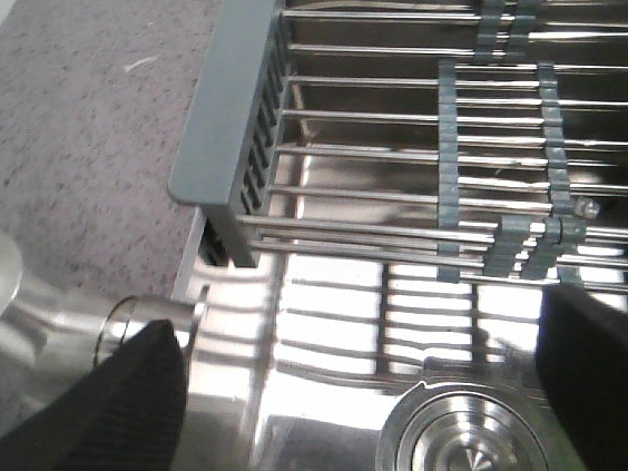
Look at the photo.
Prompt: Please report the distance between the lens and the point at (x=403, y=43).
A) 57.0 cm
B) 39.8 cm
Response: B)

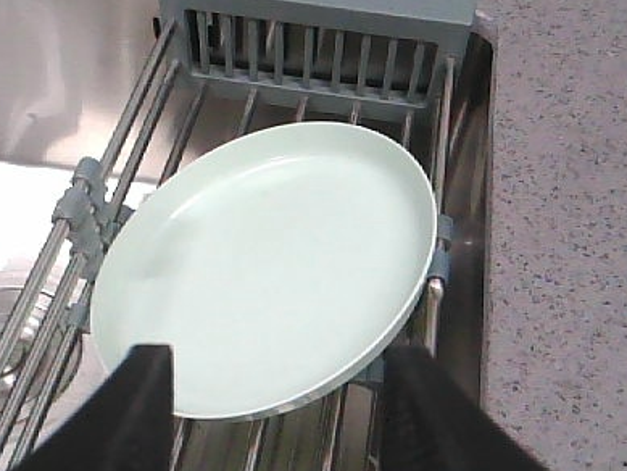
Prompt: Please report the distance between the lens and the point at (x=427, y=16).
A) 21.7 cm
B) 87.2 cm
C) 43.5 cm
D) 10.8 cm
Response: C)

